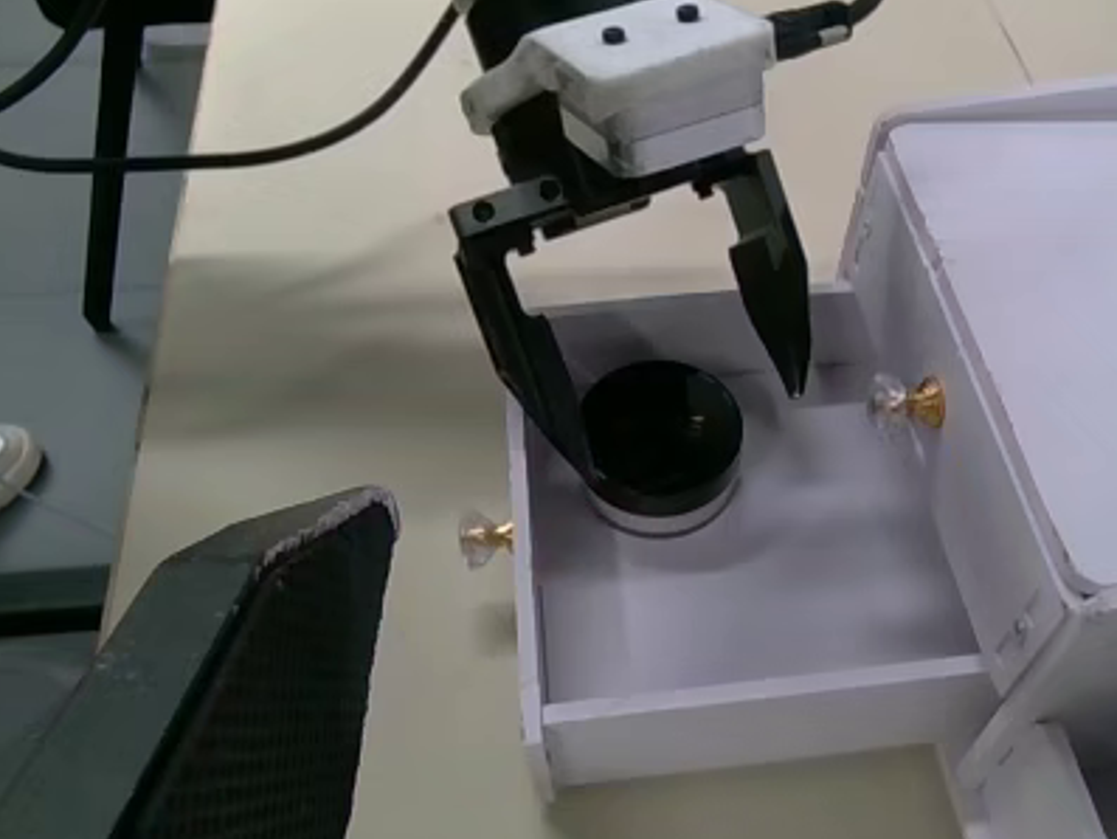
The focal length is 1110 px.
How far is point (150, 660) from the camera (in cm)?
6.6
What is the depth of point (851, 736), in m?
0.308
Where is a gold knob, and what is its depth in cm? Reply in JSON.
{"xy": [896, 406], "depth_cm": 28.8}
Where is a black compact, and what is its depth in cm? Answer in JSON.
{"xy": [659, 420], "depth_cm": 34.3}
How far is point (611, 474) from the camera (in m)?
0.334
